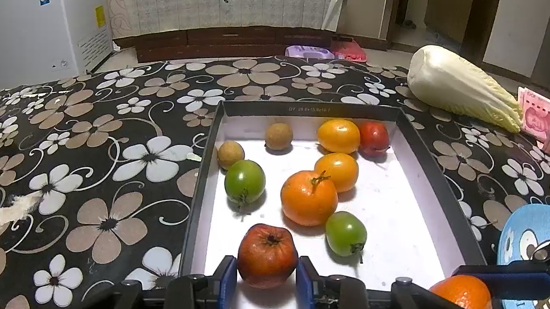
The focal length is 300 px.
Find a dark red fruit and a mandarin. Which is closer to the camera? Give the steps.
Dark red fruit: at (266, 261), depth ~ 14.8 cm
Mandarin: at (464, 297), depth ~ 10.4 cm
Comparison: 10.4 < 14.8
Closer to the camera: mandarin
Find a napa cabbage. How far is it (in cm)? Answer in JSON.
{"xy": [462, 89], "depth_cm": 32.2}
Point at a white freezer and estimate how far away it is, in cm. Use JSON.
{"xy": [37, 16], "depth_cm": 105.7}
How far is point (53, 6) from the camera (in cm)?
104.7
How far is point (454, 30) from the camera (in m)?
2.317
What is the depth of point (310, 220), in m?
0.199
